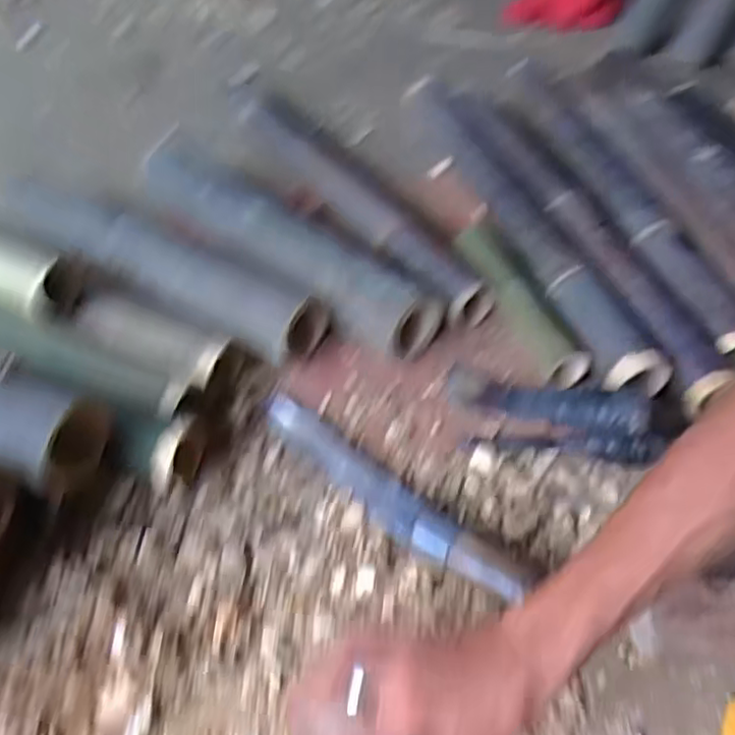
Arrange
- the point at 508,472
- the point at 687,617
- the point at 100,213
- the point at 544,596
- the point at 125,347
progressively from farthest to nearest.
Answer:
the point at 100,213 > the point at 125,347 > the point at 508,472 > the point at 687,617 > the point at 544,596

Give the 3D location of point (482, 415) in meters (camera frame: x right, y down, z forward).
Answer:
(0.109, 0.046, 0.647)

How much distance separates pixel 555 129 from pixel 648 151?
0.15 m

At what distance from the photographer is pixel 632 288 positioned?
69.3cm

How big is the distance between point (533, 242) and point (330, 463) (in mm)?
334

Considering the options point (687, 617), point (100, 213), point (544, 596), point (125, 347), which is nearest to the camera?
point (544, 596)

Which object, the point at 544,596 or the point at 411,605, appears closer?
the point at 544,596

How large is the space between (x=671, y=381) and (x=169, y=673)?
0.51 meters

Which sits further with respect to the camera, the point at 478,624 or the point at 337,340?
the point at 337,340

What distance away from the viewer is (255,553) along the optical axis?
22.26 inches

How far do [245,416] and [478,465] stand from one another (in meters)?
0.23

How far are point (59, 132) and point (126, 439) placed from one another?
1065 mm

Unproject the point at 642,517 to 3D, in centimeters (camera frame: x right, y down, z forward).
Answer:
(15.3, 8.3, 37.7)

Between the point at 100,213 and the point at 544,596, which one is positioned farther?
the point at 100,213

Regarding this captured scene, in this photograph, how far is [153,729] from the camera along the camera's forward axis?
0.48 m

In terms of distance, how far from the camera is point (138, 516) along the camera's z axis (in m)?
0.58

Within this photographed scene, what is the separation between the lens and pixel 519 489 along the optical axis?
0.60 metres

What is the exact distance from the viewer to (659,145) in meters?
0.80

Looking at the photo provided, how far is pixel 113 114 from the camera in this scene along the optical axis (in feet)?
4.41

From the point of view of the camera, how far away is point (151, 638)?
1.658 ft

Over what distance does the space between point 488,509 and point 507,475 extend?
0.04 meters

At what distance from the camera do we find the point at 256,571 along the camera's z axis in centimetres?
55.3

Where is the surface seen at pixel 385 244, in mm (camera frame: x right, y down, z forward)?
(20, -136, 750)
